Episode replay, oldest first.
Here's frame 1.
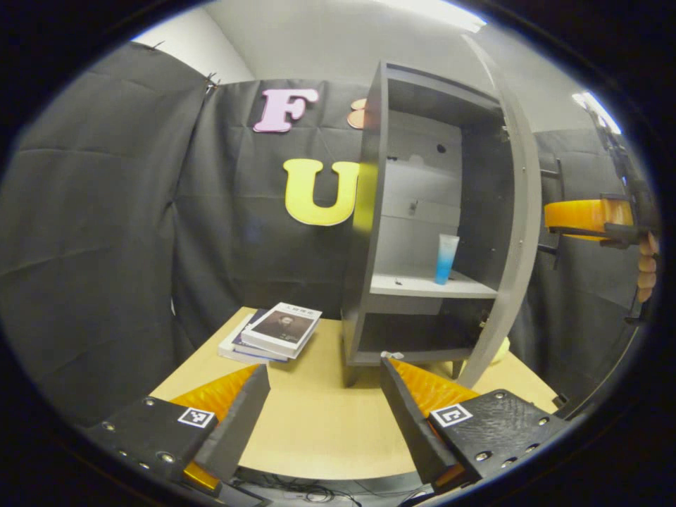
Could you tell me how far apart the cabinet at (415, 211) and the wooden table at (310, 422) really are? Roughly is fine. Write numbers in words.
thirty-one inches
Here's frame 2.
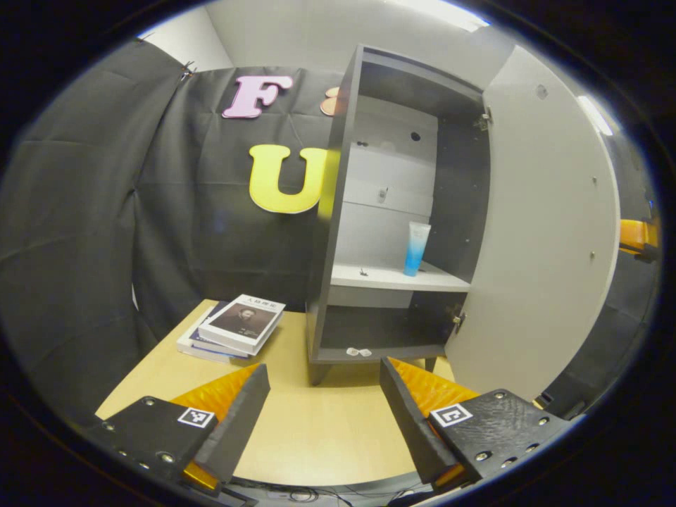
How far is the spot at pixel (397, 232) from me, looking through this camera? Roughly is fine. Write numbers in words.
twenty-nine inches
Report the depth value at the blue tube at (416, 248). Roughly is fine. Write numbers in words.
twenty inches
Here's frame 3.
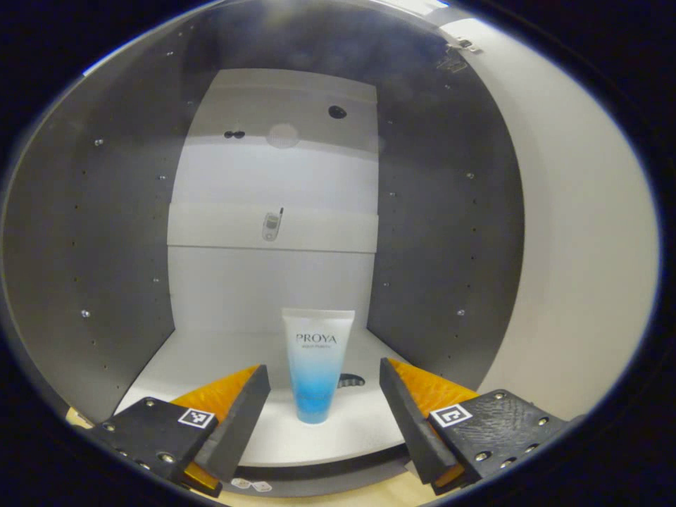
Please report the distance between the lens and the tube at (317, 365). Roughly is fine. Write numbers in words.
six inches
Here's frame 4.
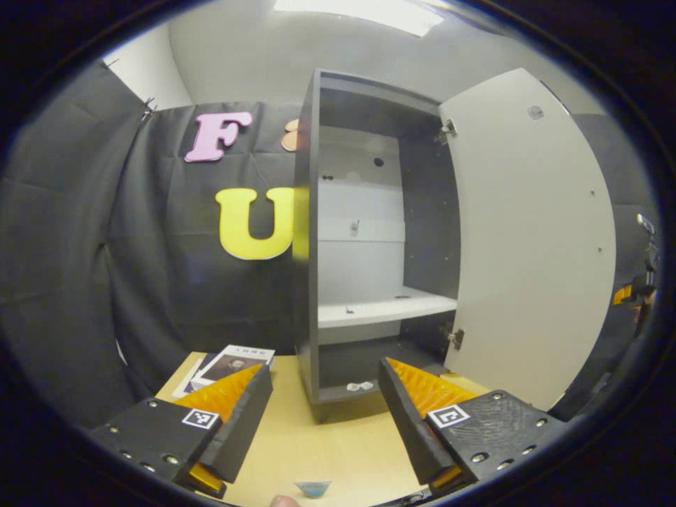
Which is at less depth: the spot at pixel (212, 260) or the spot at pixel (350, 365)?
the spot at pixel (350, 365)
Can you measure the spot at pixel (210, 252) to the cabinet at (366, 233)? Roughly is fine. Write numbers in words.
twenty-three inches
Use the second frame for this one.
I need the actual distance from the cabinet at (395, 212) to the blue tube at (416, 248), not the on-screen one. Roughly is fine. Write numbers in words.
ten inches
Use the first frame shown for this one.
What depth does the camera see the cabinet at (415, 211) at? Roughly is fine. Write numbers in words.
twenty-nine inches
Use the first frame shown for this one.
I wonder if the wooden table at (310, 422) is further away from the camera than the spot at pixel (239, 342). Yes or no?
no
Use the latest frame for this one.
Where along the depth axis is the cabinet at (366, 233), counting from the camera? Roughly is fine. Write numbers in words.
twenty-nine inches
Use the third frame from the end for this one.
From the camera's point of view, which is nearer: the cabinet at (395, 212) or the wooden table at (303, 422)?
the wooden table
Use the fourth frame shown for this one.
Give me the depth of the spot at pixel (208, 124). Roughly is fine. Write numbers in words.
thirty-one inches
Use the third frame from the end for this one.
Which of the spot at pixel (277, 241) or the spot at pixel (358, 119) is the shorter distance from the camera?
the spot at pixel (358, 119)
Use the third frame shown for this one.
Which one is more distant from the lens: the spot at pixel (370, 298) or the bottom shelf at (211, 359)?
the spot at pixel (370, 298)
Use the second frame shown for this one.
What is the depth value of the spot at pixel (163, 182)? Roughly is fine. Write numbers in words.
twenty-eight inches
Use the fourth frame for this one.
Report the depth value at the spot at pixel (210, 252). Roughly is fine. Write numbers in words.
thirty inches
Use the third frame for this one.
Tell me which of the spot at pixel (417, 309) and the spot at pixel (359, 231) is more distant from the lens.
the spot at pixel (359, 231)
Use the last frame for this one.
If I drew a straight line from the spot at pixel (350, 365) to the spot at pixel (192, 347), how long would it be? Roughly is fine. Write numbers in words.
twenty-six inches
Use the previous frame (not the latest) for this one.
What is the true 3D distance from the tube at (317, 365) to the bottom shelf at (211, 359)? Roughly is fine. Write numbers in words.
eight inches
